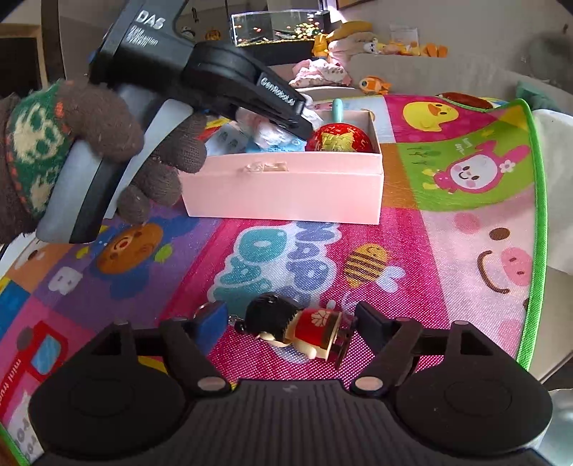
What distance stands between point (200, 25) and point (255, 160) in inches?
225.23

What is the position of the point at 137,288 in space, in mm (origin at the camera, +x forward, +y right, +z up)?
(198, -131, -39)

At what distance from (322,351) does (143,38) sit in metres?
0.18

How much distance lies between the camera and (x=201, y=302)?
18.3 cm

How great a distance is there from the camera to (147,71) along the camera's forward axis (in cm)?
9.5

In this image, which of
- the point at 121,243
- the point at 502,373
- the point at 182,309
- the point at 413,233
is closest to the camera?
the point at 502,373

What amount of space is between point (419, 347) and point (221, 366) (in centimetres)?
11.1

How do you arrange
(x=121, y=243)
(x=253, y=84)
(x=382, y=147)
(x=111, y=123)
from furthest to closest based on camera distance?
(x=382, y=147) > (x=121, y=243) > (x=253, y=84) > (x=111, y=123)

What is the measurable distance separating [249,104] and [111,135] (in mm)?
79

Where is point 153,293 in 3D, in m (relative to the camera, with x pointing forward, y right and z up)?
(0.193, -0.112, -0.042)

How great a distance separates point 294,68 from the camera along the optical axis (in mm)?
1911

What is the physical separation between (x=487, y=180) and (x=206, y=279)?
31.6 cm

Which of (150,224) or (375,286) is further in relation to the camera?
(150,224)

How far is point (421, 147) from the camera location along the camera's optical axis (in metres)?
0.36

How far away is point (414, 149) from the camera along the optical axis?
360mm

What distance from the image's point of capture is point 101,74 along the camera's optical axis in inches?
3.38

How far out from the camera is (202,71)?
10.2 centimetres

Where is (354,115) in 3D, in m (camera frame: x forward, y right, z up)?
(0.344, 0.090, 0.181)

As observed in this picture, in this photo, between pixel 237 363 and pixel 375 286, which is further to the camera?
pixel 375 286

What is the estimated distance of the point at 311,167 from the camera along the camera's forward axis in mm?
214

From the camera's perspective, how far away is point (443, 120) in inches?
15.70

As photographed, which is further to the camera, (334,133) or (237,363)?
(334,133)

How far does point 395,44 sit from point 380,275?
1.79 metres
